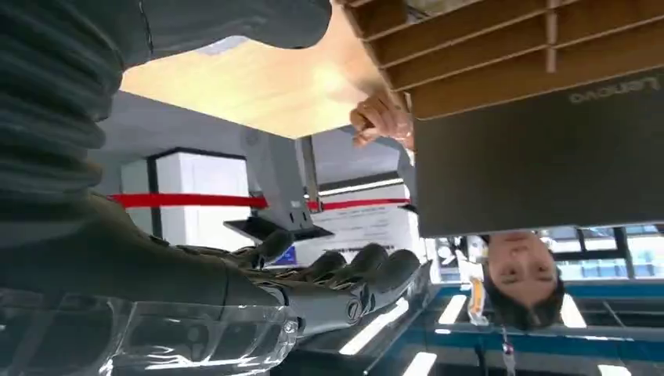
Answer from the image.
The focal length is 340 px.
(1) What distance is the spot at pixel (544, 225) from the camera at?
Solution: Approximately 11.1in.
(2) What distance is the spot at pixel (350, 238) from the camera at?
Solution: Approximately 326.5in.
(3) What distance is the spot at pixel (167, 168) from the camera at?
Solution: Approximately 136.8in.
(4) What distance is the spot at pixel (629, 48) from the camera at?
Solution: Approximately 8.3in.
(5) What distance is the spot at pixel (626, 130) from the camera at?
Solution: Approximately 11.0in.
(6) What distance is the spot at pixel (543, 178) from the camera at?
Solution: Approximately 11.6in.
